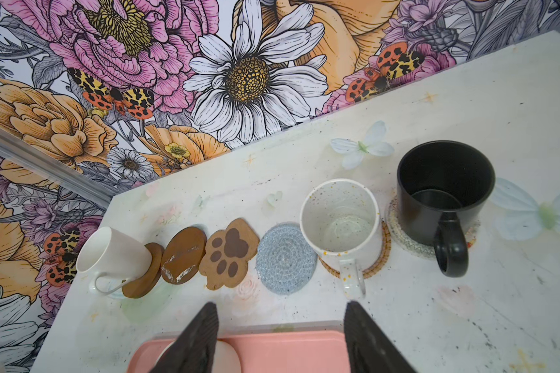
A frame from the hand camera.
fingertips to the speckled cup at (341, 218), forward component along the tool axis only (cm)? Still 21.7 centimetres.
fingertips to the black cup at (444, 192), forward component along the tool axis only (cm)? Still 19.3 centimetres.
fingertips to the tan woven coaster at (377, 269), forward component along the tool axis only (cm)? Still 15.4 centimetres.
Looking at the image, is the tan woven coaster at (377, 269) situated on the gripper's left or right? Looks like right.
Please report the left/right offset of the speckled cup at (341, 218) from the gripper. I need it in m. 0.096 metres to the right, approximately.
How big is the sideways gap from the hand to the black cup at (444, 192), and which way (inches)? Something like 8.7 inches to the right.
